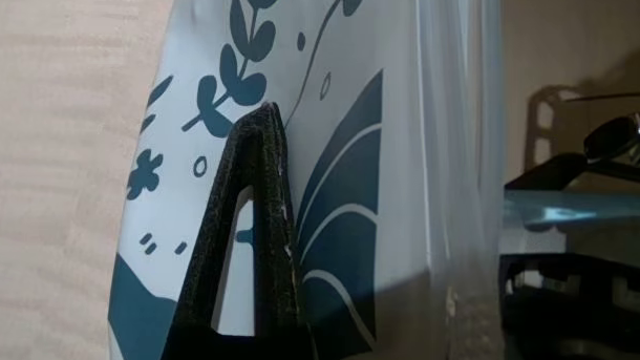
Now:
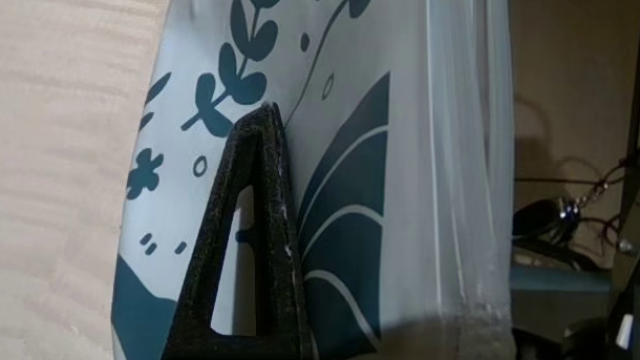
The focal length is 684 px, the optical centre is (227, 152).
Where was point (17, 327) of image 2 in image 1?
[33, 298]
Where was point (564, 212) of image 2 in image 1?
out of view
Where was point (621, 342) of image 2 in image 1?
out of view
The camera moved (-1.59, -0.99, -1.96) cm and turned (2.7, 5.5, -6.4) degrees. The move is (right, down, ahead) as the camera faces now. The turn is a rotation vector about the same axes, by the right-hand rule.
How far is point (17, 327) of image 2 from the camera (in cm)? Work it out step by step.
In image 1: (33, 298)
Lens distortion: small
Corrected for the turn = (33, 298) rotated by (-2.7, -5.5, 6.4) degrees = (-60, 310)
Parallax in x = -60 − 17 = -77 px
Pixels from centre = -60 − 227 = -287 px
Depth = (focal length × move right − pixels from centre × move ahead) ÷ parallax = (684 × (-1.59) − (-287) × (-1.96)) ÷ (-77) = (-1087.56 − 562.52) ÷ (-77) = -1650.08 ÷ (-77) = 21.4 cm
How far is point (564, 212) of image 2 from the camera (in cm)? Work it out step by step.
In image 1: out of view, so can't triangulate
Depth ≈ 55.0 cm
